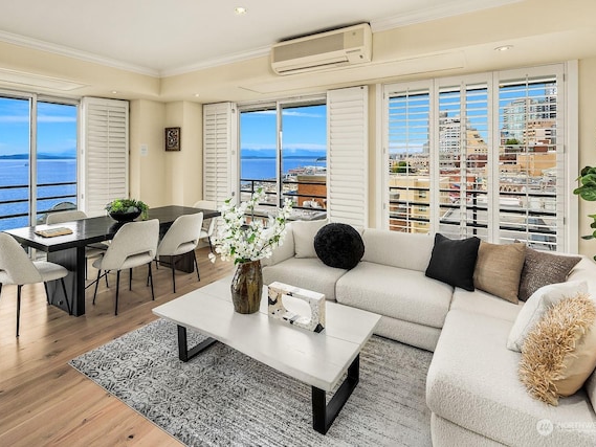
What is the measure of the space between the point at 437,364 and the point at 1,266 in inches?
123

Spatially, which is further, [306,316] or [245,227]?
[245,227]

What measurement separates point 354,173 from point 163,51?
2.56 m

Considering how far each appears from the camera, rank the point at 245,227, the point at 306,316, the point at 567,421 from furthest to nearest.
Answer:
the point at 245,227 → the point at 306,316 → the point at 567,421

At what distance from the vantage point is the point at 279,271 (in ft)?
10.7

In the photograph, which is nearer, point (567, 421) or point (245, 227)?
point (567, 421)

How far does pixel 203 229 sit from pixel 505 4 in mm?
3824

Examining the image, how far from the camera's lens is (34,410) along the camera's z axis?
192cm

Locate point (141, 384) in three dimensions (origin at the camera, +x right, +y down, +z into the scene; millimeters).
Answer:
(-944, 975, 2166)

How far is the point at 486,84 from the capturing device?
3620 millimetres

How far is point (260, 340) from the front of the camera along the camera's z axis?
1949 millimetres

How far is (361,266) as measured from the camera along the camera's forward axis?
329cm

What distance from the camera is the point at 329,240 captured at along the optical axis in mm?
3234

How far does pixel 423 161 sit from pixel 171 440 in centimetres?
343

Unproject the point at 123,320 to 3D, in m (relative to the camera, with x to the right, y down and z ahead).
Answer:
(-1.50, 0.83, 3.05)

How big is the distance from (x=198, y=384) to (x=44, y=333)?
1520 mm

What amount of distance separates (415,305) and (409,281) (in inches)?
12.7

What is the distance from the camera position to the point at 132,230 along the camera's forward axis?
3167 millimetres

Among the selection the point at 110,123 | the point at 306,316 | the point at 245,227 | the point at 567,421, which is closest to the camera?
the point at 567,421

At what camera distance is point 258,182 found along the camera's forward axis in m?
5.60

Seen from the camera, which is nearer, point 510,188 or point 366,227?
point 510,188

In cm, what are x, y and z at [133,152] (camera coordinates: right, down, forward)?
(-242, -105, 526)

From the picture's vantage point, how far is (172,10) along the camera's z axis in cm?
297
